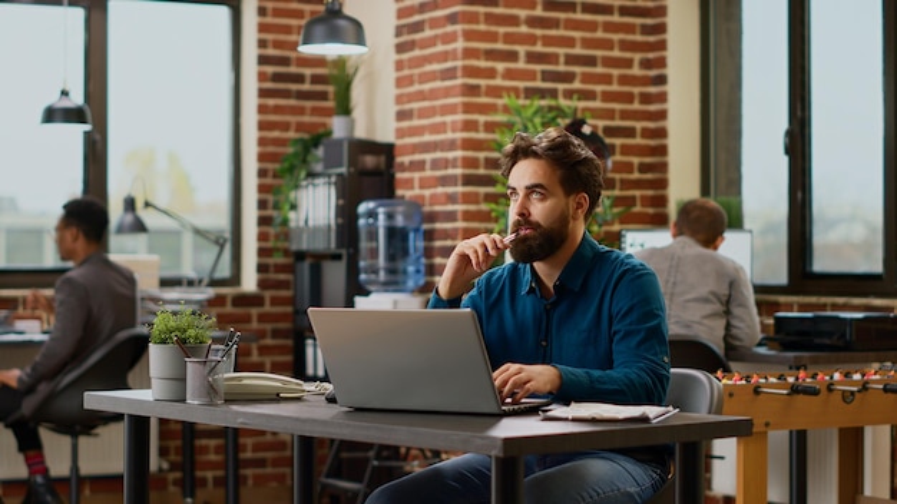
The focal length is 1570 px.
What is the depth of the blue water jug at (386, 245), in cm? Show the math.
Edges: (390, 198), (390, 292)
Actual span: about 39.9 cm
Span in the image = 292 - 198 = 94 px
Depth = focal length * actual span / span in the image = 1570 * 39.9 / 94 = 666.4 cm
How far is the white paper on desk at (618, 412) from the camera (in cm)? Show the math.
Edges: (546, 410), (672, 414)
Actual span: about 21.8 cm
Span in the image = sqrt((672 - 546)^2 + (414 - 410)^2) = 126 px
Depth = focal length * actual span / span in the image = 1570 * 21.8 / 126 = 271.6 cm
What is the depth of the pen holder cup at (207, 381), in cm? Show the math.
Edges: (204, 358), (204, 404)
Actual span: about 9.0 cm
Span in the image = 404 - 358 = 46 px
Depth = focal length * actual span / span in the image = 1570 * 9.0 / 46 = 307.2 cm
